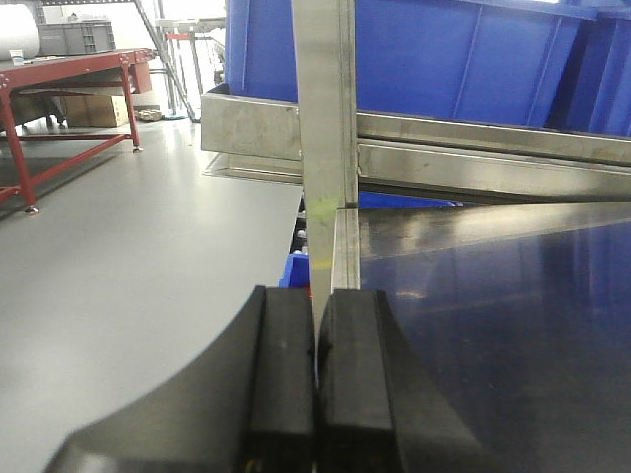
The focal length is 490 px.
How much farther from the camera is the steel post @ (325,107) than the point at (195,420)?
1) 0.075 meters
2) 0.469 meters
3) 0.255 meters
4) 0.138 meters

2

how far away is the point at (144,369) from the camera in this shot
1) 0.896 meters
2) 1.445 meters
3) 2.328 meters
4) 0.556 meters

2

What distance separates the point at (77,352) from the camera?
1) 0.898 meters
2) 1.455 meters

2

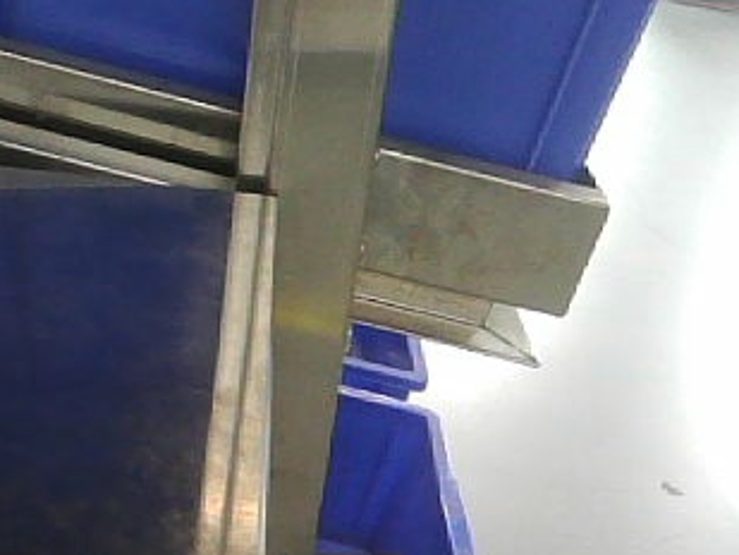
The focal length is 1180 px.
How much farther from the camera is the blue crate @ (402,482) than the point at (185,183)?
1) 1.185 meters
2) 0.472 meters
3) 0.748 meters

3

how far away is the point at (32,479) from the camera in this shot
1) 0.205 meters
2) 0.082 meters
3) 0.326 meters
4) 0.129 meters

3

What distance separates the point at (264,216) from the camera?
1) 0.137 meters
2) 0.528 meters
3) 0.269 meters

2

